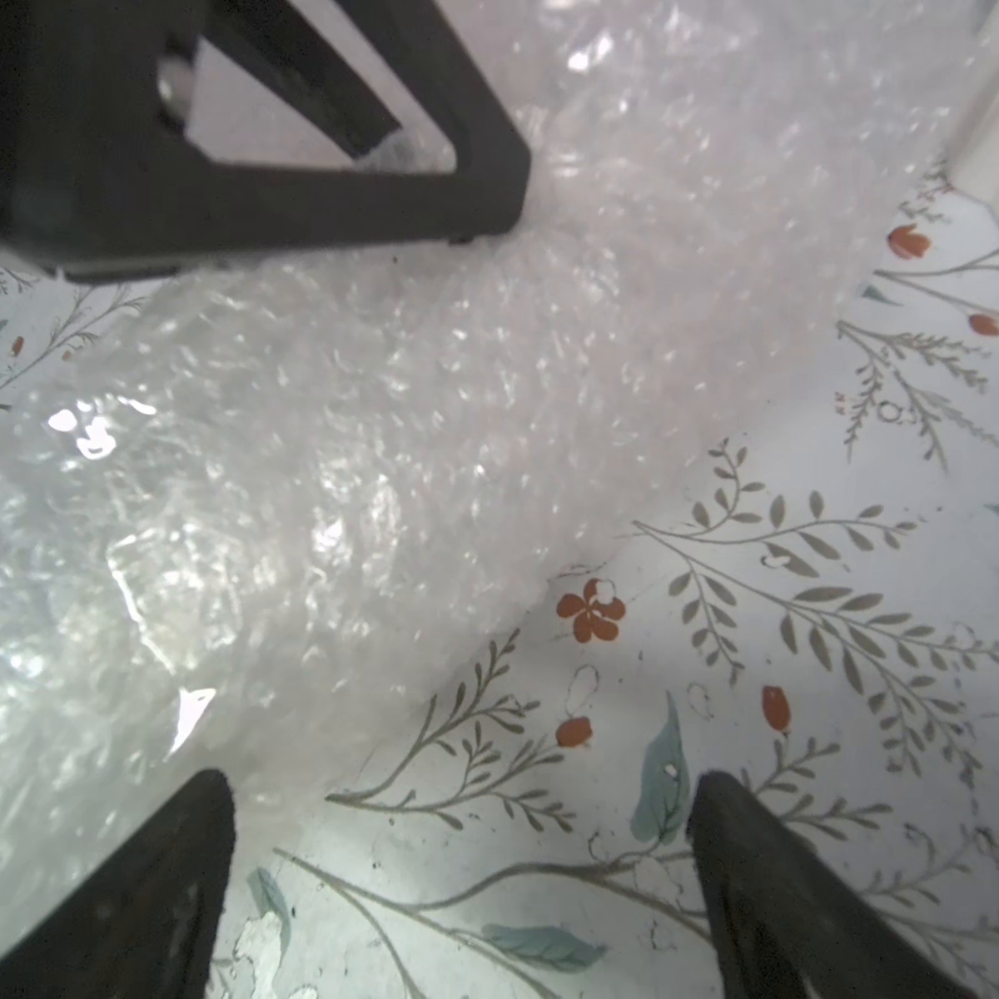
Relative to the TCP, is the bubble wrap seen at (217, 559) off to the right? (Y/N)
N
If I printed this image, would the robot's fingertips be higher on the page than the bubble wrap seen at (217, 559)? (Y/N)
N
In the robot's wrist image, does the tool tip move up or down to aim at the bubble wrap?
up
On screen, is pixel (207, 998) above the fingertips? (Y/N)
N
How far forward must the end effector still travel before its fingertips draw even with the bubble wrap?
around 1.6 centimeters
